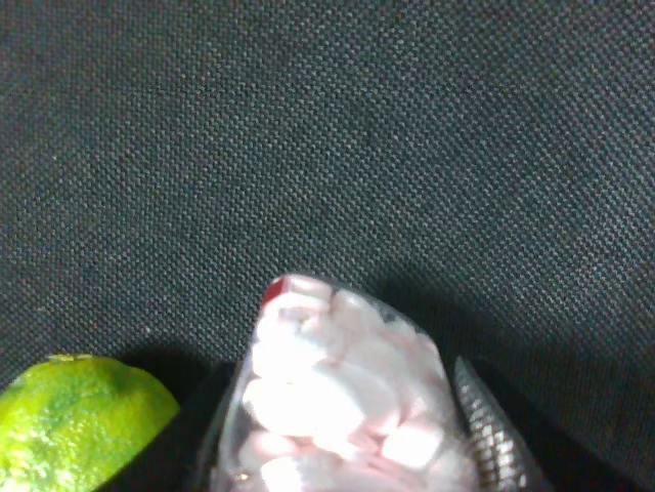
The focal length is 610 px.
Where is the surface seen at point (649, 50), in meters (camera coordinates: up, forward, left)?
(0.053, 0.165, -0.086)

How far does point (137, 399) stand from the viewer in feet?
0.514

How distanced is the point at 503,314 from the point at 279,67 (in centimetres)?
9.5

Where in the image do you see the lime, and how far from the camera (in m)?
(72, 420), 0.146 m

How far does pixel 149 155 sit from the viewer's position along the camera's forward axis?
0.570ft

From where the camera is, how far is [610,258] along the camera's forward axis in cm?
17.8

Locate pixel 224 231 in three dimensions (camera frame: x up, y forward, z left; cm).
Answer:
(0.6, 17.8, 2.9)

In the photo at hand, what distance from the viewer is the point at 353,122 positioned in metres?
0.171

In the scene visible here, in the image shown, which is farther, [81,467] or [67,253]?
[67,253]

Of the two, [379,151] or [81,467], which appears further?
[379,151]

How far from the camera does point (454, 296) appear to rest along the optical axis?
18.1cm

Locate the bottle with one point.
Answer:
[338, 380]

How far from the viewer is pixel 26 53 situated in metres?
0.168

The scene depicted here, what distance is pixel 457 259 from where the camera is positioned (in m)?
0.179

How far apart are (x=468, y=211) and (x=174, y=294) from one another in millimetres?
89

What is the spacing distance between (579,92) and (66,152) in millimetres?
142

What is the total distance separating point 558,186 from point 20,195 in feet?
0.498

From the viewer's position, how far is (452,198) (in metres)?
0.175
